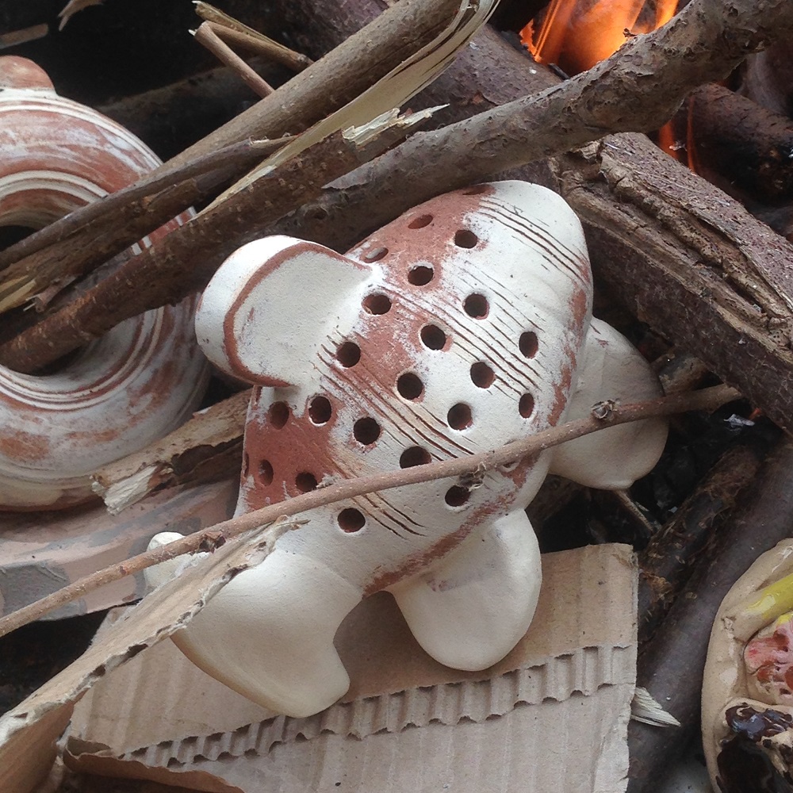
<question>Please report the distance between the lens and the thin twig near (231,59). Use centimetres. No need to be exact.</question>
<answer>about 57 centimetres</answer>
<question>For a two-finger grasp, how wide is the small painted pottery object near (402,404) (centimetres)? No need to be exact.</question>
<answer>about 15 centimetres</answer>
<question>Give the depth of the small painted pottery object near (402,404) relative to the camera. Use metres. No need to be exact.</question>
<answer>about 0.45 metres</answer>
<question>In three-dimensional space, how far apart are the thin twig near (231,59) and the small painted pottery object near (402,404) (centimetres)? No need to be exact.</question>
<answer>about 20 centimetres</answer>
